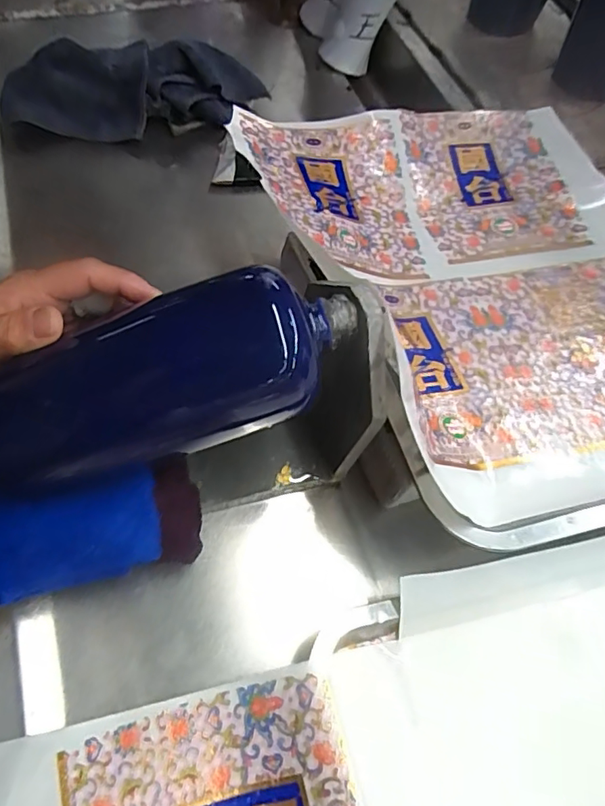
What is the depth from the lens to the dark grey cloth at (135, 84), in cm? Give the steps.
Edge pixels: (1, 92), (270, 96)
True span parallel to the image plane ≈ 26.6 cm
Apparent span = √((270 - 1)² + (96 - 92)²) = 269 px
Focal length ≈ 530 px
Distance from the camera = focal length × true span / apparent span = 530 × 26.6 / 269 = 52.4 cm
